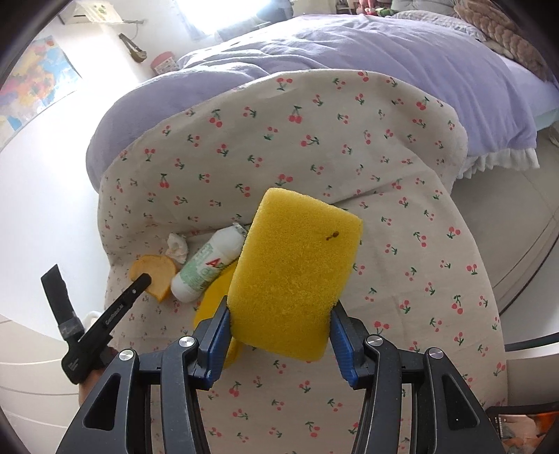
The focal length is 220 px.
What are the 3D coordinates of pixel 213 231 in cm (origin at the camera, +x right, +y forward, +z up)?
(-8.8, 27.1, 1.8)

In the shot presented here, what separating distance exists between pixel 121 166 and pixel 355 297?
0.295 m

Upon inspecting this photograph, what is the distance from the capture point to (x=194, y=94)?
17.6 cm

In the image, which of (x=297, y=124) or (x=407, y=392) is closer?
(x=407, y=392)

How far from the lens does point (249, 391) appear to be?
179mm

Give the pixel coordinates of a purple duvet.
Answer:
(314,45)

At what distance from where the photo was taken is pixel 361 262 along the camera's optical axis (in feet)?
0.663

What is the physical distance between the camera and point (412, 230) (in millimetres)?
195

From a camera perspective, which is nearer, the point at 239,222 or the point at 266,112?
the point at 266,112

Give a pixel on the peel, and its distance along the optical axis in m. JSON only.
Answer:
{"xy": [157, 272], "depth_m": 0.260}

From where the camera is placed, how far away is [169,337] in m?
0.235

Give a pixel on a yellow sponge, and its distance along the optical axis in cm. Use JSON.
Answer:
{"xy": [293, 272], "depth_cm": 9.9}

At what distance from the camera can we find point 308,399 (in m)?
0.159

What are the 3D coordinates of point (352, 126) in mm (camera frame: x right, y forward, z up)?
(73, 188, 122)

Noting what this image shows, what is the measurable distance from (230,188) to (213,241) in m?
0.061

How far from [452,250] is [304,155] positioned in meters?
0.181

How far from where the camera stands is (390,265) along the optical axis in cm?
18.9

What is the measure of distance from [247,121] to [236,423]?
0.301 meters

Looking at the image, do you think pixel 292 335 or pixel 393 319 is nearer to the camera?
pixel 292 335

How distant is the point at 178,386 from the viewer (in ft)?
0.162
